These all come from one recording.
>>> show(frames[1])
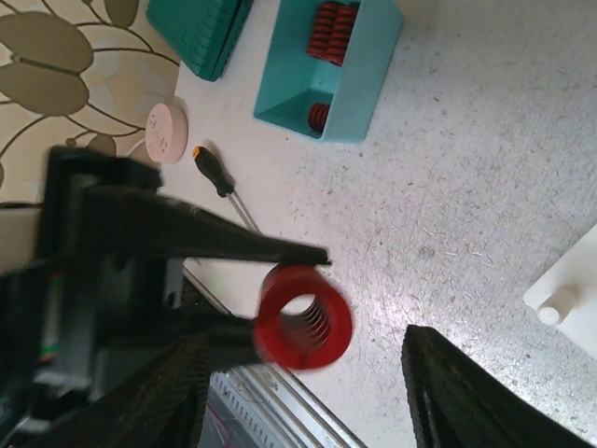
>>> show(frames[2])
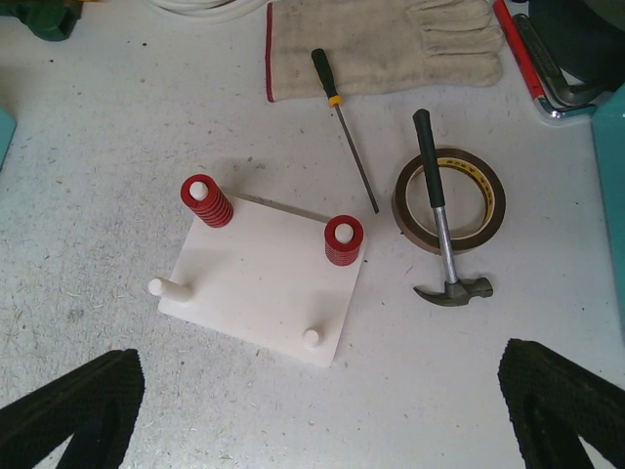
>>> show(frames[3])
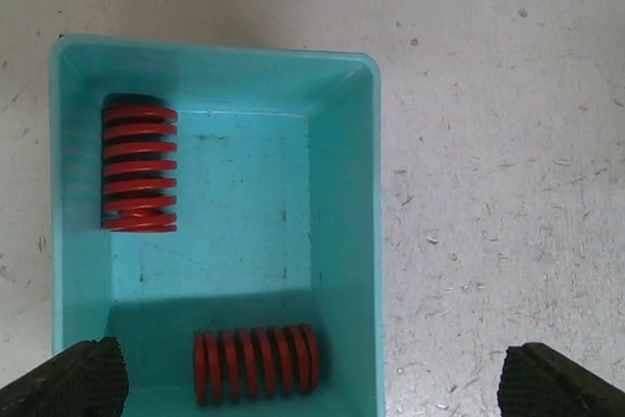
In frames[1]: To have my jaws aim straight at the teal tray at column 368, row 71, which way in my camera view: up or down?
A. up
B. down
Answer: A
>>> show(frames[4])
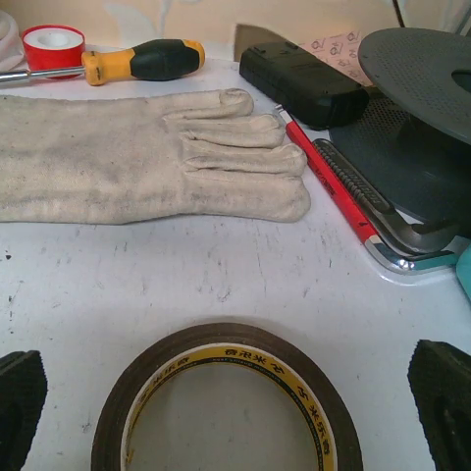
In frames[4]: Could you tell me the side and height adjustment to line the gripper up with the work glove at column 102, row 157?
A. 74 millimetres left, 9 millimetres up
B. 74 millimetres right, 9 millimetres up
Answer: A
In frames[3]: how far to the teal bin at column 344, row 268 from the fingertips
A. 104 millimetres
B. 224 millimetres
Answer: A
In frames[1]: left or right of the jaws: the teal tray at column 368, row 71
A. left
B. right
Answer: B
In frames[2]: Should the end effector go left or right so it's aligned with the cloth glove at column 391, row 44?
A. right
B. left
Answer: A
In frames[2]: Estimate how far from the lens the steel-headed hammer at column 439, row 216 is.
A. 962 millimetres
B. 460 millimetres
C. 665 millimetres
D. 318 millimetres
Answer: D
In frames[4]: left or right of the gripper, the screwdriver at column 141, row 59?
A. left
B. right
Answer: A
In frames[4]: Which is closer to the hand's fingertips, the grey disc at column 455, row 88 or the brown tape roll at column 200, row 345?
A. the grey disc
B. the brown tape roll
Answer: B
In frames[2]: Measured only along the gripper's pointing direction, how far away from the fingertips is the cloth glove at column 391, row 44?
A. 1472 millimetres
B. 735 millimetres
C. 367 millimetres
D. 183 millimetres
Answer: C
